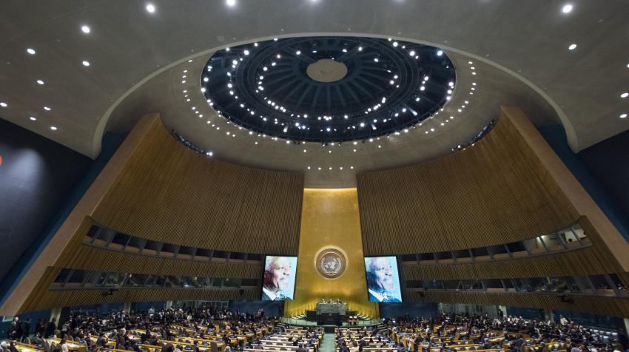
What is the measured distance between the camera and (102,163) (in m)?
16.3

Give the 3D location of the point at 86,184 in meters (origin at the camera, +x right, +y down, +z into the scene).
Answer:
(-11.44, 0.43, 15.57)

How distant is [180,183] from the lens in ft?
62.7

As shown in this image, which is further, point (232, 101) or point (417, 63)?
point (232, 101)

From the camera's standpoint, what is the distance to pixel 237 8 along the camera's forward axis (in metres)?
8.65

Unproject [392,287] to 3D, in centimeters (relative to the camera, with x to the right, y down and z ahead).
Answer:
(553, 788, 2198)

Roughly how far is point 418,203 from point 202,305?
17405 millimetres

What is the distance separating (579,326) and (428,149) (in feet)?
40.5

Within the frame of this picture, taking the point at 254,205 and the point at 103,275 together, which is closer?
the point at 103,275

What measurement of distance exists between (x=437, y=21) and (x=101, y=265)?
1778cm

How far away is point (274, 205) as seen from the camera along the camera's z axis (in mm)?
23828

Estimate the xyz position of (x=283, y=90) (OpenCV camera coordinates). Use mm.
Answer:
(-1876, -5220, 18969)

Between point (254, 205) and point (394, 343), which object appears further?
point (254, 205)

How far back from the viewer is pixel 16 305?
37.0 feet

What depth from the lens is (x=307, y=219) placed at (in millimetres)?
28578

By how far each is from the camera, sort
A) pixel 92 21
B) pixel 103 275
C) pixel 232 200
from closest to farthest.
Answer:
pixel 92 21 → pixel 103 275 → pixel 232 200

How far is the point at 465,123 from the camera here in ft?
59.9

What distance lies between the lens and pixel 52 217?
1468 centimetres

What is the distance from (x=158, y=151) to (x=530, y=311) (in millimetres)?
23153

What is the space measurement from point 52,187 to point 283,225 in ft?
45.7

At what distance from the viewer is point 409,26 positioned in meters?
9.37

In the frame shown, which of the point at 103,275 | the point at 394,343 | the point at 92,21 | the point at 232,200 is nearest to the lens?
the point at 92,21

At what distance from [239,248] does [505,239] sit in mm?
16859
